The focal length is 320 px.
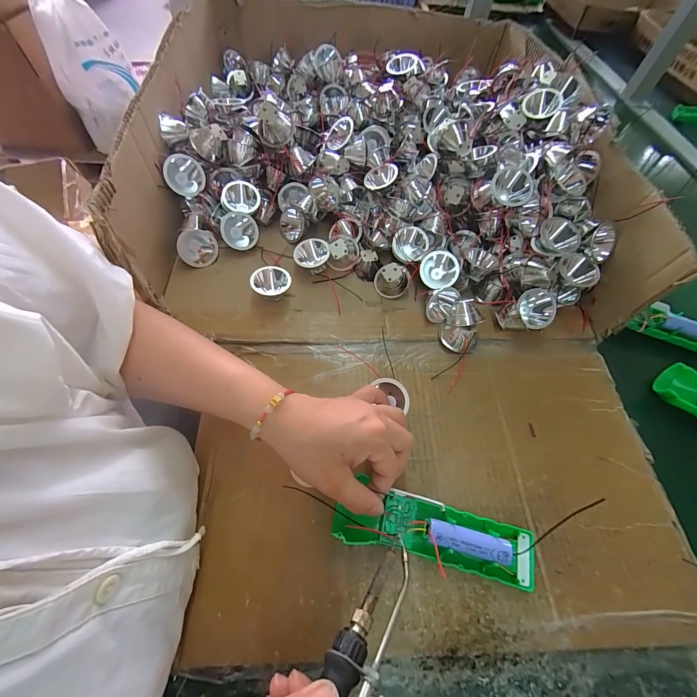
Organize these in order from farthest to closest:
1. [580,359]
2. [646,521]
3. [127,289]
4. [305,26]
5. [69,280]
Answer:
[305,26] > [580,359] > [646,521] > [127,289] > [69,280]

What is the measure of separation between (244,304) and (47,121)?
1344mm

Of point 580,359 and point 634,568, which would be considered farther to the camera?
point 580,359

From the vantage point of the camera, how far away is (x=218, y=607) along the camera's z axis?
9.76 inches

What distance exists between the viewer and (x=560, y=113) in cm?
35.2

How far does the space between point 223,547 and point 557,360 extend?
377 mm

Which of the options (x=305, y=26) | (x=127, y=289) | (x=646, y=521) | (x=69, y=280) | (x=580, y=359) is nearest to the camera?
(x=69, y=280)

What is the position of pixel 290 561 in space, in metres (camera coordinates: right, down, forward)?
(-0.048, 0.176, 0.266)

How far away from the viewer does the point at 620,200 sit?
0.335 meters

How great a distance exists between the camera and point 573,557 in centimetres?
26.4

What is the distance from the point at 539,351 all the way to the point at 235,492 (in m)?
0.345

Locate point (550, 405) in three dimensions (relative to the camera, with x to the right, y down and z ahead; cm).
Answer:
(20.8, 5.8, 33.0)

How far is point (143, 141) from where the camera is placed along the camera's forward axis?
0.316m

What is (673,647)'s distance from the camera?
23.4cm

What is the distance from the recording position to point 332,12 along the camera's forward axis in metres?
0.474

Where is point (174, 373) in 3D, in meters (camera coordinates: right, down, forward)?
(-0.132, 0.019, 0.245)

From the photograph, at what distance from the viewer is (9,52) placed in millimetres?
898

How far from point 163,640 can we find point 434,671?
188mm

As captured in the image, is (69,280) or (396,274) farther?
(396,274)

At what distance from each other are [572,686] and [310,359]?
1.078 ft

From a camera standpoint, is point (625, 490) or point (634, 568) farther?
point (625, 490)

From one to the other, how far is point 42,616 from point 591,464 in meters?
0.394

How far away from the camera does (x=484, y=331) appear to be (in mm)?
368
